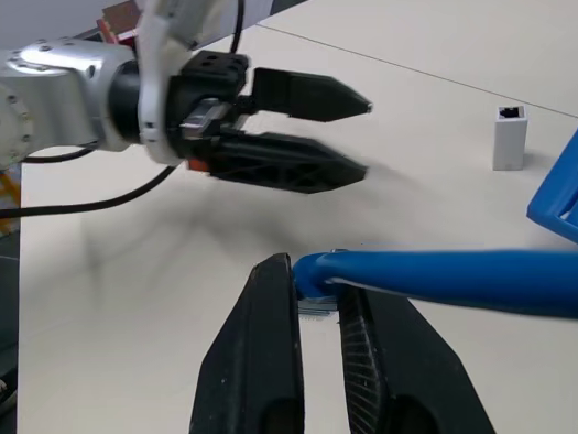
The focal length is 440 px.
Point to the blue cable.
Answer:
[471,282]

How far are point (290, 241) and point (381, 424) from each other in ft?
0.680

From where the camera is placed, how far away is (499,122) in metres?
0.261

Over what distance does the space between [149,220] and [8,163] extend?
0.343 feet

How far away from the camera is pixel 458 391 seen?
61mm

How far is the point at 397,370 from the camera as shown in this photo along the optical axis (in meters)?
0.062

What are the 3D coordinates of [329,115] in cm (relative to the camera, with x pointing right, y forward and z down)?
(2.4, 26.3, -6.1)

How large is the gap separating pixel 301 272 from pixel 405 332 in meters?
0.025

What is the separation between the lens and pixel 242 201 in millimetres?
312

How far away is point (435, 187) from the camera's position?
0.922 feet

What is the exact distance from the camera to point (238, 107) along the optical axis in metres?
0.246

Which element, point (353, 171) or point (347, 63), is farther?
point (347, 63)

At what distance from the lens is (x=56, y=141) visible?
243mm

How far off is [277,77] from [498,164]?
0.148 m

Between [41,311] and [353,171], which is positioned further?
[41,311]

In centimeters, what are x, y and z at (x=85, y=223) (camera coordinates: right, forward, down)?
(-15.9, 33.1, 0.5)

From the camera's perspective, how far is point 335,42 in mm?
514
